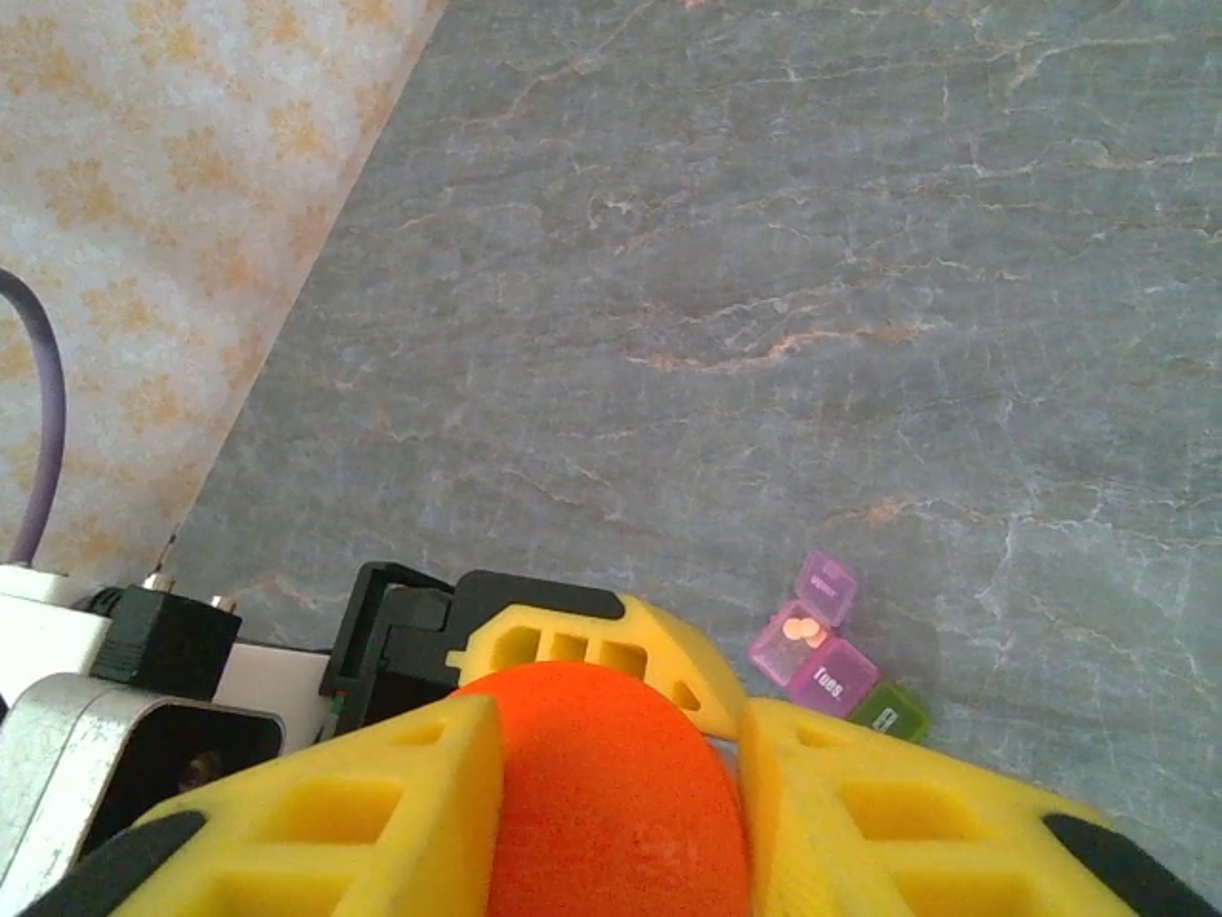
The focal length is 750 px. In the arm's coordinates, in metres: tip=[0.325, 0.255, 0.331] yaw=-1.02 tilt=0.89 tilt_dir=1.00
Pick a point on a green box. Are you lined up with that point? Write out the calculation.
Green box: at (888, 711)
Spot straight below the gripper: (658, 730)
Offset right in the picture ≈ -0.015 m (measured in the arm's xy plane; from this camera angle, the point appears right of the landing spot)
Offset up in the picture ≈ -0.001 m
Picture right, in the arm's axes = (cos(yaw), sin(yaw)) = (cos(-1.02), sin(-1.02)) = (0.523, -0.852)
Picture up, in the arm's axes = (-sin(yaw), cos(yaw)) = (0.852, 0.523)
Move = offset right × picture right + offset up × picture up = -0.015 × (0.523, -0.852) + (-0.001) × (0.852, 0.523) = (-0.009, 0.012) m
New position = tip + move = (0.325, 0.255) + (-0.009, 0.012) = (0.316, 0.267) m
Length of the move = √((-0.009)² + 0.012²) = 0.015 m
Lined up (within 0.02 m)? 0.015 < 0.02, so yes
